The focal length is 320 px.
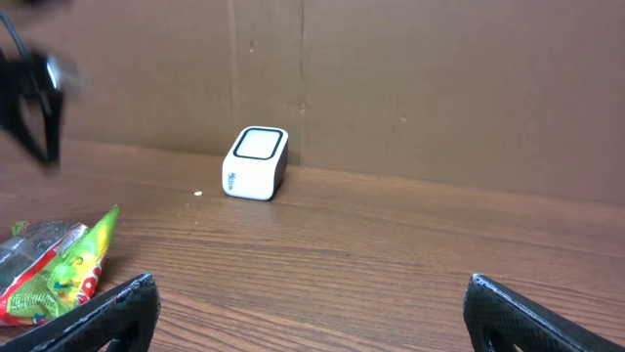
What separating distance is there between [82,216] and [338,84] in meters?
0.466

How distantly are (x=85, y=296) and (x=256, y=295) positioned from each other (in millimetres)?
164

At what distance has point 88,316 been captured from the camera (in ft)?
0.219

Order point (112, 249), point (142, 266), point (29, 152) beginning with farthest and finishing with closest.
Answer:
point (112, 249)
point (142, 266)
point (29, 152)

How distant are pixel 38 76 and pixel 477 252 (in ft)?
1.694

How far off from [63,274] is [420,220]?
17.47 inches

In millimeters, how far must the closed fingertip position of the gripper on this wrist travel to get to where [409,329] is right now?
257

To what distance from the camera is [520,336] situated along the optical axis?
70 millimetres

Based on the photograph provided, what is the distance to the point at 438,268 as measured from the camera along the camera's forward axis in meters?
0.383

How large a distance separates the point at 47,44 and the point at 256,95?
0.508 meters

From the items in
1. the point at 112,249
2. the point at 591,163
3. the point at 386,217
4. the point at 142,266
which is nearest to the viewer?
the point at 142,266

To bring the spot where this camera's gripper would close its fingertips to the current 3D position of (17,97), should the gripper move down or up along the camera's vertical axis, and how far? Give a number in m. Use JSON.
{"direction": "up", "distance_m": 0.100}

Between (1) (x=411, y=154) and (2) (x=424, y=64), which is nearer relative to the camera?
(2) (x=424, y=64)

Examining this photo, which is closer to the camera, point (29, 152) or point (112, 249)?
point (29, 152)

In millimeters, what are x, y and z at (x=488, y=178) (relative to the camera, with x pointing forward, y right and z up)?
(581, 331, -7)

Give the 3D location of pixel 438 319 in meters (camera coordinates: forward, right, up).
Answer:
(0.315, 0.129, -0.144)

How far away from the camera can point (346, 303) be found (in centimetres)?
33.1

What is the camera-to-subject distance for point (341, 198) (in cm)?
53.9

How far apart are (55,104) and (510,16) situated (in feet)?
1.986

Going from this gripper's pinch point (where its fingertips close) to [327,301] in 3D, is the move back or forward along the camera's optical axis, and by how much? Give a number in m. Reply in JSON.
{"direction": "forward", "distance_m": 0.237}

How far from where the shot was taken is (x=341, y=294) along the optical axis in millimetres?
341

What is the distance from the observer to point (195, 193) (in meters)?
0.539

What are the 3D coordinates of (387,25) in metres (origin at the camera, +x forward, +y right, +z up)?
(0.528, 0.130, 0.249)

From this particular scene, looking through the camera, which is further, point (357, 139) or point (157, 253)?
point (357, 139)

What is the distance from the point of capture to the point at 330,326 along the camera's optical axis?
0.304 meters

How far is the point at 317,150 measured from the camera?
2.111 feet

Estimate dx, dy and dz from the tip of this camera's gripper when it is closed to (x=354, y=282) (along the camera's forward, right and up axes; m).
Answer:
(0.265, 0.051, -0.087)
